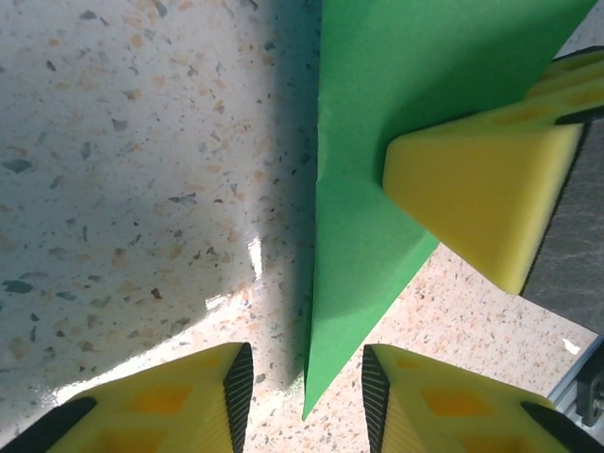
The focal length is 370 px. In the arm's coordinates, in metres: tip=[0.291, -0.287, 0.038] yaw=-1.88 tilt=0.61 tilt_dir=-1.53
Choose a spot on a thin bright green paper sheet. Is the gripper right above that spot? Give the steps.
Thin bright green paper sheet: pixel (408, 65)
Where the gripper would land: (260, 315)
Gap right in the picture ≈ 0.028 m
Gap up in the picture ≈ 0.071 m
Picture right, in the arm's axes = (cos(yaw), sin(yaw)) = (cos(-1.88), sin(-1.88)) = (-0.304, -0.953)
Picture up, in the arm's axes = (-sin(yaw), cos(yaw)) = (0.953, -0.304)
Move = gap right × picture right + gap up × picture up = 0.028 × (-0.304, -0.953) + 0.071 × (0.953, -0.304) = (0.059, -0.048) m
New position = tip + move = (0.291, -0.287) + (0.059, -0.048) = (0.350, -0.335) m
Length of the move = √(0.059² + (-0.048)²) = 0.076 m
Lined up (within 0.02 m)? 0.076 ≥ 0.02, so no
